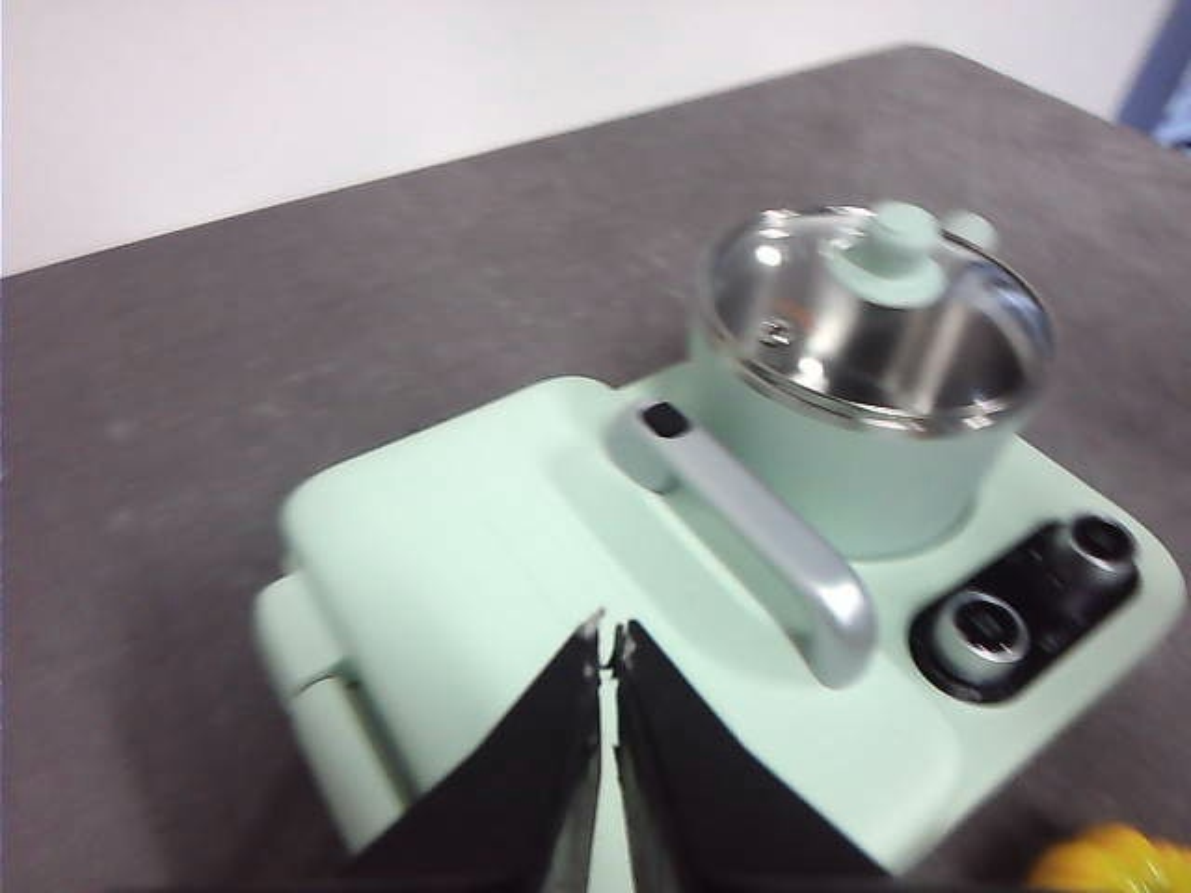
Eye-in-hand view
Would a photo of the lid taken from the same distance as one of the knob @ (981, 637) show it larger? yes
If only a small saucer is free to put one down on, which would fit on it less easily, the lid or the knob? the lid
If the hand sits mid-frame, which side of it, left or right, has less room to spare because of the knob? right
